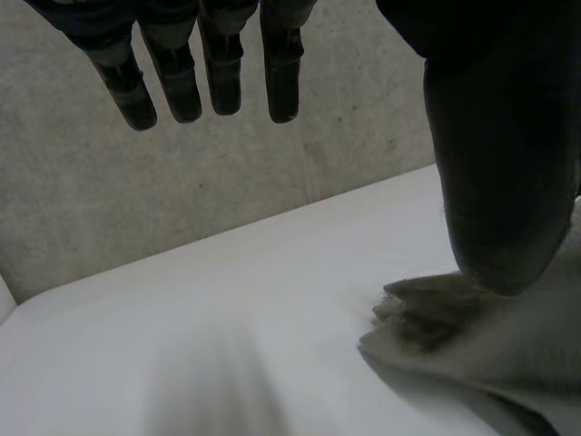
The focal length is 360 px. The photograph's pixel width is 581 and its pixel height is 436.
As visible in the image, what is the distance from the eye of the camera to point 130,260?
66.3 cm

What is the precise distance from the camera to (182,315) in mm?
411

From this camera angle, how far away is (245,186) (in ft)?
2.306

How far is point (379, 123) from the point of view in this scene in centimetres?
76.5

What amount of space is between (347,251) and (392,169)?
0.386 m

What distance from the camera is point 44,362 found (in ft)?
1.283

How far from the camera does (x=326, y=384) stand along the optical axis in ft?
0.862

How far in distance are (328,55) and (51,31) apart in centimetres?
46.9

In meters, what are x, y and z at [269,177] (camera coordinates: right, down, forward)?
(-0.045, -0.087, 0.714)

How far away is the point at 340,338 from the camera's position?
30.6cm

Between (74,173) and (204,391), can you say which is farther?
(74,173)

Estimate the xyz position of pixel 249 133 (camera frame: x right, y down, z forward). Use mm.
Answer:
(-81, -166, 681)

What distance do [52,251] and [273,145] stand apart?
442 mm

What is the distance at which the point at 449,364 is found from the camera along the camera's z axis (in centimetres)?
24.7

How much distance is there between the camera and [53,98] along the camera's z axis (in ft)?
1.864

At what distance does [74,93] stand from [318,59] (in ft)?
1.424

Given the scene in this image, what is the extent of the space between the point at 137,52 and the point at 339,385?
59.6cm

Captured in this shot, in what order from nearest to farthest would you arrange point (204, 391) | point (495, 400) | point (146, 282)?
1. point (495, 400)
2. point (204, 391)
3. point (146, 282)

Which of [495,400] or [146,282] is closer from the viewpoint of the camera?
[495,400]

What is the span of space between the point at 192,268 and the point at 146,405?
0.280 m

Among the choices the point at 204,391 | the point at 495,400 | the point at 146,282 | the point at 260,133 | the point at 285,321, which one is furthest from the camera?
the point at 260,133

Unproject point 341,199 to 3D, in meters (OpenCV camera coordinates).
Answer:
(0.103, -0.044, 0.733)

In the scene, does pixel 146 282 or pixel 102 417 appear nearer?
pixel 102 417
